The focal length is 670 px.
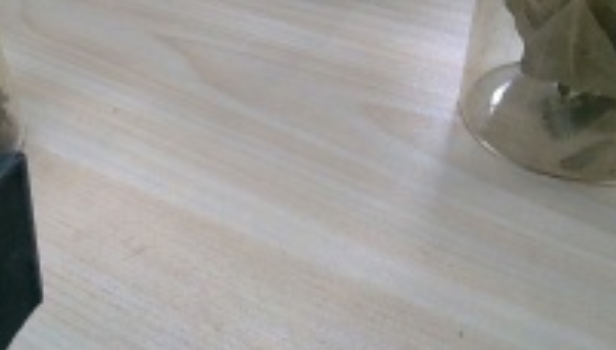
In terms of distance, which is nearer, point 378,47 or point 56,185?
point 56,185

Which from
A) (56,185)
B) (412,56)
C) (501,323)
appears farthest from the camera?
(412,56)

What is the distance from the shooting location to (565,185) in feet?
0.616

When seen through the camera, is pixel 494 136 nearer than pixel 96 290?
No

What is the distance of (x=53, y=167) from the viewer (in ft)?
0.631

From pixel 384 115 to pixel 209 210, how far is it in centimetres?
6.6

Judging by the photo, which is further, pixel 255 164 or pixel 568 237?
pixel 255 164

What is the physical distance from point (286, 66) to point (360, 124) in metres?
0.041

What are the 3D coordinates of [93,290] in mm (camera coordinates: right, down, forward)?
(-52, 28, 160)

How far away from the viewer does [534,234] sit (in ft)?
0.573

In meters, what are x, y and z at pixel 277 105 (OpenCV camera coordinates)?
(-0.010, -0.023, 0.216)

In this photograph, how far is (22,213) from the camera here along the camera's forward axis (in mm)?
84

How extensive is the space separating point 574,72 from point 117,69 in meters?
0.148

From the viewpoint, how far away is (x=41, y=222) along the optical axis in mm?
177

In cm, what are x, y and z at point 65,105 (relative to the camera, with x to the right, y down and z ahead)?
(-8.0, -2.3, 21.5)

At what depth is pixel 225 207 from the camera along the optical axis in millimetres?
181

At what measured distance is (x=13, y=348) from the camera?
0.147 metres

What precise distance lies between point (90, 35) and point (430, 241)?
153mm

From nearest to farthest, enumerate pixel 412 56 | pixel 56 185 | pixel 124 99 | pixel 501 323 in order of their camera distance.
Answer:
pixel 501 323 < pixel 56 185 < pixel 124 99 < pixel 412 56

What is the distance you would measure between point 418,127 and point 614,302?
0.075m

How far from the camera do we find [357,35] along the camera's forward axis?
0.248 metres

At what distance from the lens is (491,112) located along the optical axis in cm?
19.4

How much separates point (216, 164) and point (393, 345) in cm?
7.5
